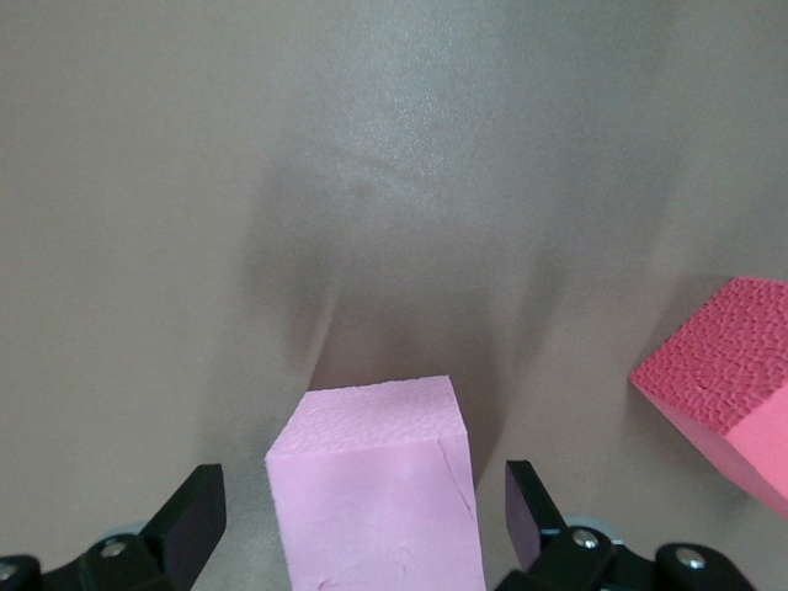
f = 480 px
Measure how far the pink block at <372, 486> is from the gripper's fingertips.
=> 0.9 inches
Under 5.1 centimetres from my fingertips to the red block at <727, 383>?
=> No
